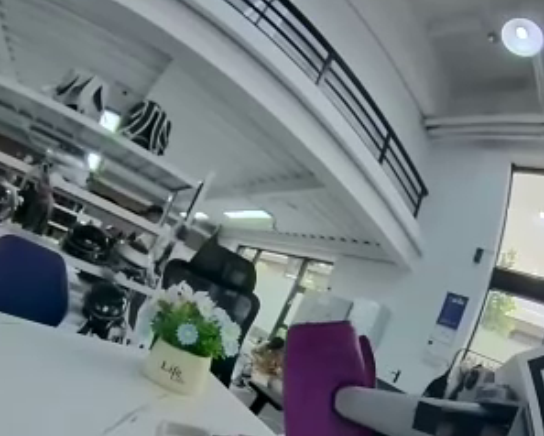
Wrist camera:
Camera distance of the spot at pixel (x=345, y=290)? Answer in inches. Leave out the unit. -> 168.3
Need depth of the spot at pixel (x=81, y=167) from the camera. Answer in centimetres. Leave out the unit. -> 150.2
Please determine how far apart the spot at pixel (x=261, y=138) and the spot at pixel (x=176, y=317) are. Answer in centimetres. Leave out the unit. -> 283.6
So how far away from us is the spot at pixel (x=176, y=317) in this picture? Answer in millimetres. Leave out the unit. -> 417
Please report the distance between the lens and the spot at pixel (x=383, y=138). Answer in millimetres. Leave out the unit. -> 3491
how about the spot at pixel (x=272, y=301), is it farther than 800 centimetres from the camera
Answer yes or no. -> no
